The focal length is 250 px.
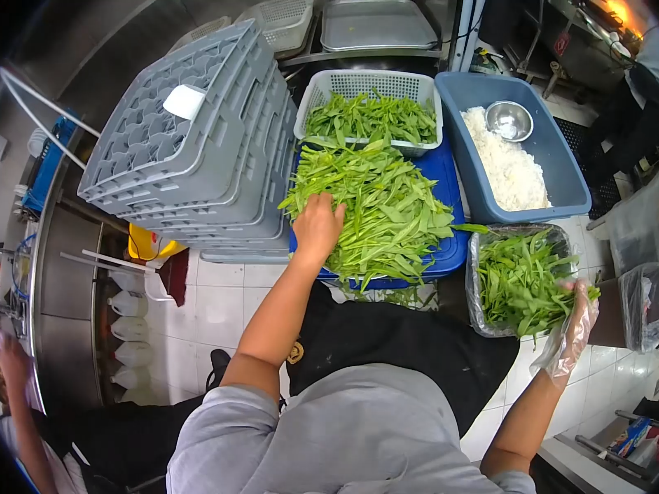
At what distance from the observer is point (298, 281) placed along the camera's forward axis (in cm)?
39.0

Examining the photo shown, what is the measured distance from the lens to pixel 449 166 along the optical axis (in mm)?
630

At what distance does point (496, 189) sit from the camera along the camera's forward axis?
0.576 metres

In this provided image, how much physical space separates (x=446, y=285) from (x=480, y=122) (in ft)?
2.086

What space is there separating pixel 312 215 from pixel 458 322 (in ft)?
1.543

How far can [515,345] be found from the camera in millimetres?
488

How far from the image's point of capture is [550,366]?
22.7 cm

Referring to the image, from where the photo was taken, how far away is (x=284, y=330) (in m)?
0.365

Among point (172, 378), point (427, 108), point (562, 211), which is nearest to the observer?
point (562, 211)

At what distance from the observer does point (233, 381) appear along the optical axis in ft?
0.978

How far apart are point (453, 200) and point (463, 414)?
0.524 meters

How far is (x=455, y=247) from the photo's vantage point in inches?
22.65

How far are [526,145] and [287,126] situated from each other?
818mm

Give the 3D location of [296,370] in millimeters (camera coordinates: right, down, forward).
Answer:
(-73, 260, 491)

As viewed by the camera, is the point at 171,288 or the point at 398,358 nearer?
the point at 398,358

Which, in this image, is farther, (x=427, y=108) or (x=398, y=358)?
(x=427, y=108)

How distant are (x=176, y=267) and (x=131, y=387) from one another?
753 millimetres

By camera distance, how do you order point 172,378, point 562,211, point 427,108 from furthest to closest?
point 172,378 > point 427,108 > point 562,211

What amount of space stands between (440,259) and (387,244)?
192 millimetres

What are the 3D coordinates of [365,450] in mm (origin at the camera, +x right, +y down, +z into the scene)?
(34, 209, 197)

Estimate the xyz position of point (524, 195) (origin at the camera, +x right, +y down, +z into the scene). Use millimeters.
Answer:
(544, -147, 546)

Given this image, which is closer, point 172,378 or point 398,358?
point 398,358

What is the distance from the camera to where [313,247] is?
40.8 cm
